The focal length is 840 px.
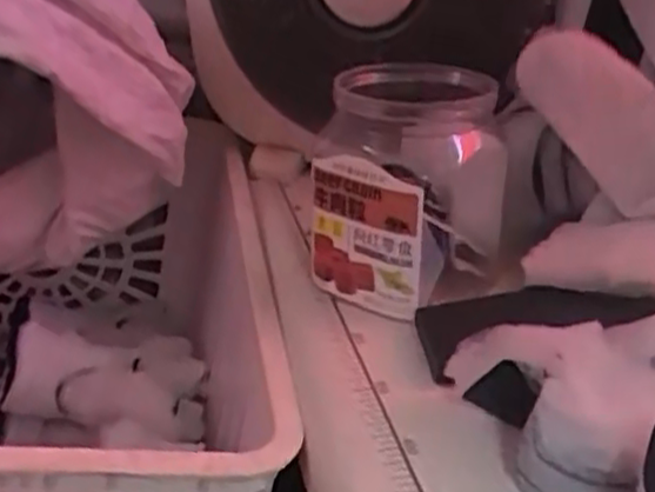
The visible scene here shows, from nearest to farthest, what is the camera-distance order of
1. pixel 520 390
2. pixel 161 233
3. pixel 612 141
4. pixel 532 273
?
pixel 520 390 → pixel 532 273 → pixel 612 141 → pixel 161 233

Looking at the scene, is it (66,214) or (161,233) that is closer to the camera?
(66,214)

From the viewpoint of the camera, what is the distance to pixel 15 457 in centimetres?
38.1

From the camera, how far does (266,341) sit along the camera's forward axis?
0.503 m

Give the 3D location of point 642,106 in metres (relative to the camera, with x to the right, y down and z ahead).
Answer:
(0.187, -0.083, 0.502)

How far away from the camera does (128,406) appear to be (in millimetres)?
634

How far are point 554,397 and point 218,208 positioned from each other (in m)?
0.398

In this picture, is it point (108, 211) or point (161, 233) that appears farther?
point (161, 233)

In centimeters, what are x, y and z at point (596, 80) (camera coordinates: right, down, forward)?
(15.7, -9.6, 49.1)

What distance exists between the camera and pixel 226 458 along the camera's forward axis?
1.307ft

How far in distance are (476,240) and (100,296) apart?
43.7 cm

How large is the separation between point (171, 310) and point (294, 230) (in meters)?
0.294

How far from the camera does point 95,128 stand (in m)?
0.633

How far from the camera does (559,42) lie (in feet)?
1.524

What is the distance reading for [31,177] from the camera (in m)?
0.662

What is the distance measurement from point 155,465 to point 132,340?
14.46 inches

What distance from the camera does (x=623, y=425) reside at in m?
0.336

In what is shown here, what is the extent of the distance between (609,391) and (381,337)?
16.5 centimetres

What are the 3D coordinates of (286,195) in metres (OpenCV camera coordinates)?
(-0.032, -0.039, 0.666)

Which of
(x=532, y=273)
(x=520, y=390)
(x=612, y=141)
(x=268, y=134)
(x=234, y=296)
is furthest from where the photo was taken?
(x=268, y=134)

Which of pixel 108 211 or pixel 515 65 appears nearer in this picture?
pixel 515 65

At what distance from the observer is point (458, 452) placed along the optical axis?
0.395m

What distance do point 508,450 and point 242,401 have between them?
33.0 centimetres
